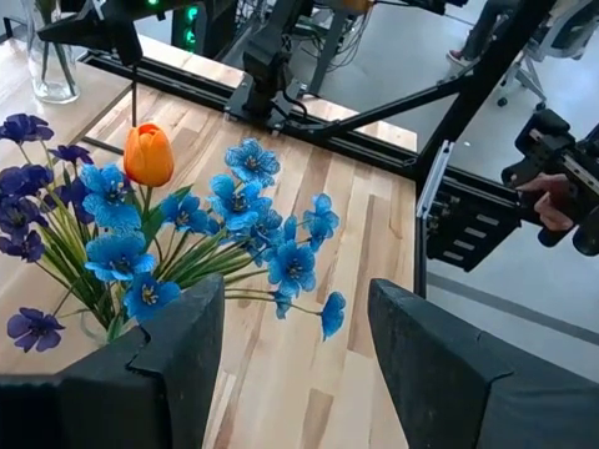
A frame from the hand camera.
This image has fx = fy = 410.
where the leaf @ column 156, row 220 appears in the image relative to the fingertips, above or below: above
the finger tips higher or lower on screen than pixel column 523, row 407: higher
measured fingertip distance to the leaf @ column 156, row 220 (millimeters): 174
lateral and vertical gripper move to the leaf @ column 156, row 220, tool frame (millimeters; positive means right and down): (-82, 29)
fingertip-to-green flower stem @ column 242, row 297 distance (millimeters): 446
